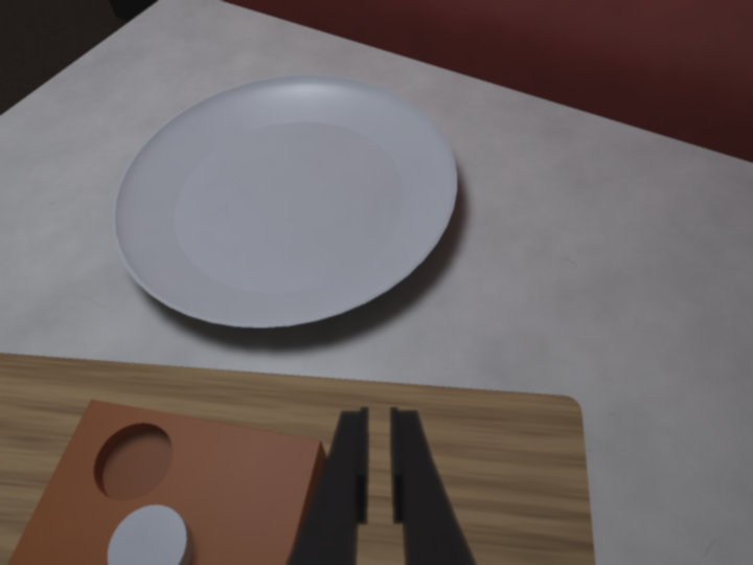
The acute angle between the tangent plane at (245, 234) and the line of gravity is 90°.
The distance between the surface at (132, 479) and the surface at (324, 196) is 248mm.
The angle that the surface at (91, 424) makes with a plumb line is 90°.
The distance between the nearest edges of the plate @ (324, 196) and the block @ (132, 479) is 63mm.
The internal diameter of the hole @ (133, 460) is 46mm.
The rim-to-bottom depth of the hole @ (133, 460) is 13mm.
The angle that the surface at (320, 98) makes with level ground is 26°.
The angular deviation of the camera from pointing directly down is 35°.
